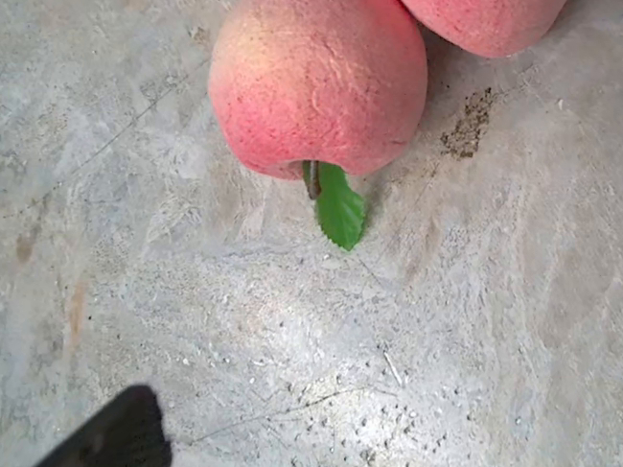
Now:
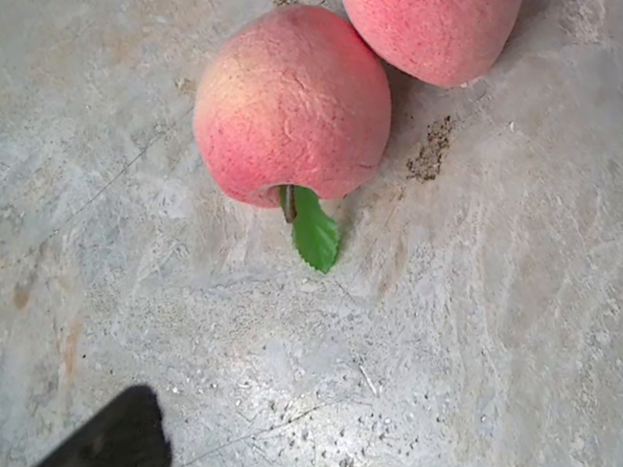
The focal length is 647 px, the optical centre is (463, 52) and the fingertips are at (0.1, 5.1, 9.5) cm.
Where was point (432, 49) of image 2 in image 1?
[481, 17]
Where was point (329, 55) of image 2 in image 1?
[363, 18]
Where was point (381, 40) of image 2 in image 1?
[423, 4]
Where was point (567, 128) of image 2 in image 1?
out of view
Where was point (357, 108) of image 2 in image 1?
[392, 80]
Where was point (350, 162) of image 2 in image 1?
[382, 139]
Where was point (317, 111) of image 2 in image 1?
[349, 82]
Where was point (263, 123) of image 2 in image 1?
[288, 94]
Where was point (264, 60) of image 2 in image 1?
[290, 22]
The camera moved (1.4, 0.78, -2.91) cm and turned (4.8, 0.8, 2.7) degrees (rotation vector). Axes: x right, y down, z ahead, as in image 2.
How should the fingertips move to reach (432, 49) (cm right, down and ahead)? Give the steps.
Match in image 1: (481, 17)
Lens distortion: small
With the camera's turn undone = (481, 17) rotated by (-4.8, -0.8, -2.7) degrees = (472, 71)
Shift in x = 472 - 432 = 40 px
Pixels from centre = 472 - 463 = 9 px
Depth = (focal length · move right - pixels from centre · move ahead) / shift = (647 · 1.4 - 9 · (-2.91)) / 40 = (905.8 - (-26.19)) / 40 = 931.99 / 40 = 23.3 cm
Right of the camera = (x - centre x) · depth / focal length = (432 - 463) · 23.3 / 647 = -1.1 cm
Down from the camera = (y - centre y) · depth / focal length = (49 - 52) · 23.3 / 647 = -0.1 cm
Offset = (right, down, depth) - fingertips = (-1.1, -0.1, 23.3) - (0.1, 5.1, 9.5) = (-1.2, -5.2, 13.8) cm
Between the fingers? no
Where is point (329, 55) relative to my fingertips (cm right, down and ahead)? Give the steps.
Match in image 1: (363, 18)
Lens distortion: small
With the camera's turn undone = (363, 18) rotated by (-4.8, -0.8, -2.7) degrees = (354, 77)
Shift in x = 354 - 329 = 25 px
Pixels from centre = 354 - 463 = -109 px
Depth = (focal length · move right - pixels from centre · move ahead) / shift = (647 · 1.4 - (-109) · (-2.91)) / 25 = (905.8 - 317.19) / 25 = 588.61 / 25 = 23.5 cm
Right of the camera = (x - centre x) · depth / focal length = (329 - 463) · 23.5 / 647 = -4.9 cm
Down from the camera = (y - centre y) · depth / focal length = (55 - 52) · 23.5 / 647 = 0.1 cm
Offset = (right, down, depth) - fingertips = (-4.9, 0.1, 23.5) - (0.1, 5.1, 9.5) = (-5.0, -5.0, 14.0) cm
Between the fingers? no
